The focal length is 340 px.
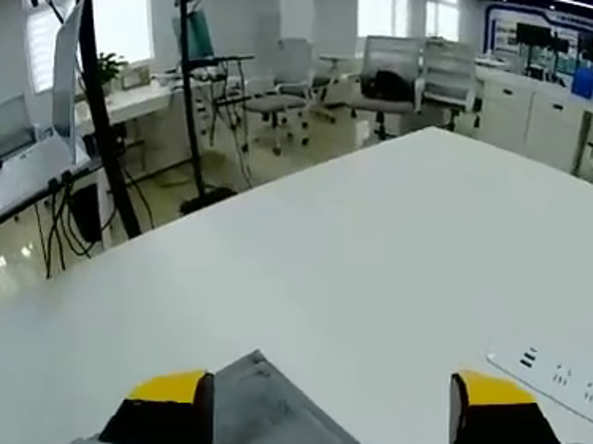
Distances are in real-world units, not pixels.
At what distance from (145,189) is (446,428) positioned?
8.922 feet

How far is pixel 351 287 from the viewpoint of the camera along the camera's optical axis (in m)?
0.37

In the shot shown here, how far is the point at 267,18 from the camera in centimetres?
410.1

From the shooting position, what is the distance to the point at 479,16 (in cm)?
536.8

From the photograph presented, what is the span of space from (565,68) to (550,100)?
13.570 feet

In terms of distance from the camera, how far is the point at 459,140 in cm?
79.2

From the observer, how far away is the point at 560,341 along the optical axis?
0.26 m

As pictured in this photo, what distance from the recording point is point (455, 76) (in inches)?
87.82

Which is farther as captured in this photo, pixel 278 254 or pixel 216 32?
pixel 216 32

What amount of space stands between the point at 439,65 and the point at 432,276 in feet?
8.27

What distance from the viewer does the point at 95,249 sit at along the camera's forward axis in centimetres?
168.0

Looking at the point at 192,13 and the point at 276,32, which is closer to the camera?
the point at 192,13

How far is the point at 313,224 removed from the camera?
486mm

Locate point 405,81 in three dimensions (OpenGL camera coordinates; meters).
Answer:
(0.755, 1.003, -2.147)

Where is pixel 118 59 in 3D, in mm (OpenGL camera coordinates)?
(-1532, 1370, -2312)

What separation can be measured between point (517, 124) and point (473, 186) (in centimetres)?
198.3

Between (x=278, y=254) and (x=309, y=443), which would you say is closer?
(x=309, y=443)

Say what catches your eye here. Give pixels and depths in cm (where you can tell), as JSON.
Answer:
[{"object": "tabletop", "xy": [400, 254], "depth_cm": 41.2}, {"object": "white power strip", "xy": [590, 389]}]
